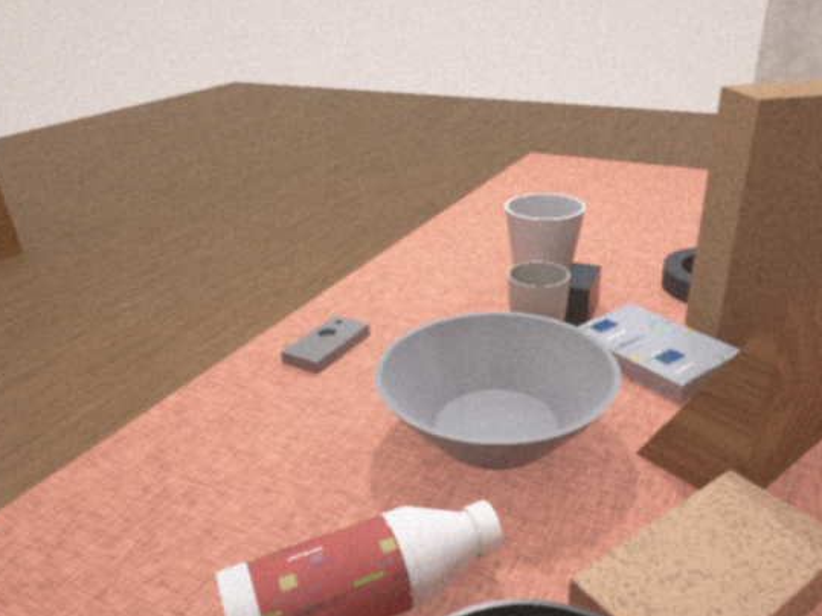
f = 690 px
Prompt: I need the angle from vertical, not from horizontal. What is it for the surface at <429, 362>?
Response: 37 degrees

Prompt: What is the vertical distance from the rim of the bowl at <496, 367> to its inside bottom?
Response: 5 cm

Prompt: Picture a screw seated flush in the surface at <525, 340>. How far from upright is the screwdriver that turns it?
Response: 54 degrees

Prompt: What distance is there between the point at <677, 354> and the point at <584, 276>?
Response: 13 cm

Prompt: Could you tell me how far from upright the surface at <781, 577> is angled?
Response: 90 degrees

